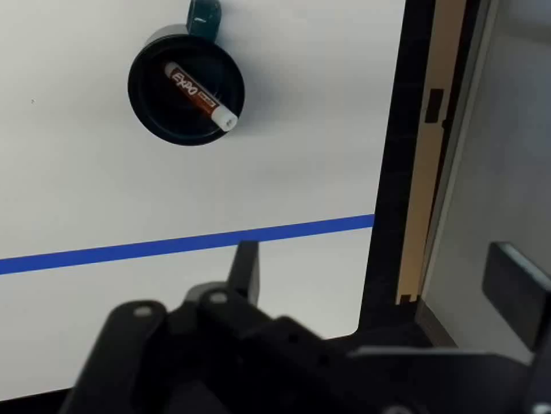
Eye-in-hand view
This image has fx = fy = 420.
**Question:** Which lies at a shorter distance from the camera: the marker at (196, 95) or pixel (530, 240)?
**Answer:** marker at (196, 95)

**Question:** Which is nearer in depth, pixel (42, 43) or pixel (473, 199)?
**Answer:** pixel (42, 43)

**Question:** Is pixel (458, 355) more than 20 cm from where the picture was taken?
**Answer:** nope

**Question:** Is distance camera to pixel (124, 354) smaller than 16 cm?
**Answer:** yep

